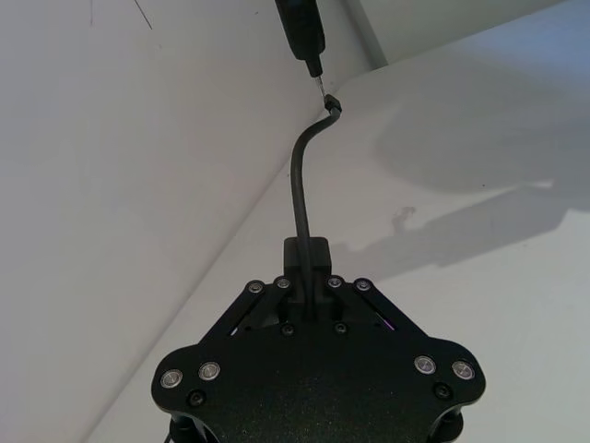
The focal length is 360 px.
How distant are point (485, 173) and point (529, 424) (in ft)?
0.976

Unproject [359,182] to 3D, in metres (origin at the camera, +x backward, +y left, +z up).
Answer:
(-0.572, -0.102, 0.064)

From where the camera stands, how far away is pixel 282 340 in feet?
0.392

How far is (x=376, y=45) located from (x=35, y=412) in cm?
105.8

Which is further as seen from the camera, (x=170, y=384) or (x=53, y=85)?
(x=53, y=85)

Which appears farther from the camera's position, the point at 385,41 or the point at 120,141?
the point at 385,41

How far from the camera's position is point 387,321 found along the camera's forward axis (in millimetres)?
143

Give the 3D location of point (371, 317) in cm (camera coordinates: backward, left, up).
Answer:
(-14.3, -3.1, -3.7)

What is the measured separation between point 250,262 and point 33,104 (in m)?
0.341

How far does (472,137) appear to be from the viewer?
0.519m

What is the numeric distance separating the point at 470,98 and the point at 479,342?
1.476 ft

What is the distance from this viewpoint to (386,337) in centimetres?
12.0

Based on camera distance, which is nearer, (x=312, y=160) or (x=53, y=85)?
(x=53, y=85)

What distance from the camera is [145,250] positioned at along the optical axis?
51.5 cm

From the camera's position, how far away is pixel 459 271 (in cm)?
36.4

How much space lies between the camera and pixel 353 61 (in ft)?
3.300

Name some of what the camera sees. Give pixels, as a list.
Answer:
- black data cable [300,176]

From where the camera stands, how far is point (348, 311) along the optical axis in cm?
14.7
